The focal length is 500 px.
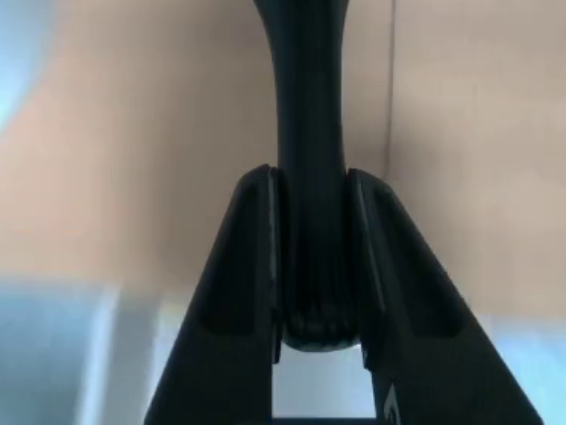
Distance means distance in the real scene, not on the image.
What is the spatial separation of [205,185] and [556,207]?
154 mm

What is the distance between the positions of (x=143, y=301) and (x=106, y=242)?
32 mm

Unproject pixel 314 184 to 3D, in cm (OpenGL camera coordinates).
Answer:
(0.8, 0.7, -12.6)

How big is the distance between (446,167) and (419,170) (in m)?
0.012

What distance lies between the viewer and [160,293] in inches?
8.44

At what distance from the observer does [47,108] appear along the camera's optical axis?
0.239m

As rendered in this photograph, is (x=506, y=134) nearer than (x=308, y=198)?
No

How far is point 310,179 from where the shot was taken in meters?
0.126

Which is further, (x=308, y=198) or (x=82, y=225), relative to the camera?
(x=82, y=225)

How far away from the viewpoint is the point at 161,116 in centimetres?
23.7

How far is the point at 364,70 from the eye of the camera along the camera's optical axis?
0.239 metres

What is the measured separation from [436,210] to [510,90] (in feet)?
0.231

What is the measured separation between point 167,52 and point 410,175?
134mm

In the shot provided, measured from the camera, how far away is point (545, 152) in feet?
0.732

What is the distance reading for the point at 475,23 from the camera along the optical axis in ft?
0.801

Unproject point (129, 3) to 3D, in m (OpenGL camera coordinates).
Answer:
(-0.081, 0.110, -0.255)

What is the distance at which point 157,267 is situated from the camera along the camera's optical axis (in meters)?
0.217

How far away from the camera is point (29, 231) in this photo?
22.4 centimetres

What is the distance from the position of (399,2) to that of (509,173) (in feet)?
0.336

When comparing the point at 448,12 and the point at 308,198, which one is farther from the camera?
the point at 448,12

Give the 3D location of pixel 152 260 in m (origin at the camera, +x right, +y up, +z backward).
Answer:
(-0.057, -0.021, -0.218)
